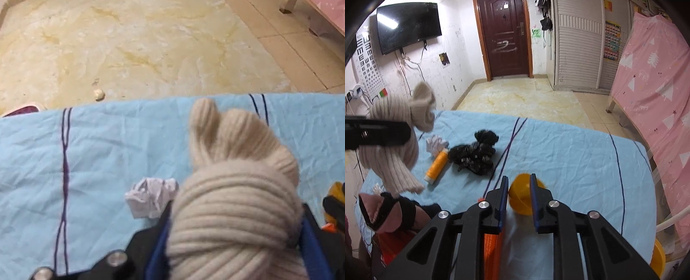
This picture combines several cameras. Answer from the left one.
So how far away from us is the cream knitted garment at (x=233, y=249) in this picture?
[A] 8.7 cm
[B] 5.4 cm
[A]

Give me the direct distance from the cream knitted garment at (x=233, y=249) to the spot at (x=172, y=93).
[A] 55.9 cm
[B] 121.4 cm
[B]

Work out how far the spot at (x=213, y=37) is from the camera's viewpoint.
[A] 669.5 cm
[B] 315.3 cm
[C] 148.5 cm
[C]

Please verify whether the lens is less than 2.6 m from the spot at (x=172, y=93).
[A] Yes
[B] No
[A]

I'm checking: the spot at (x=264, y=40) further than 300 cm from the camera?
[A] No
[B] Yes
[A]

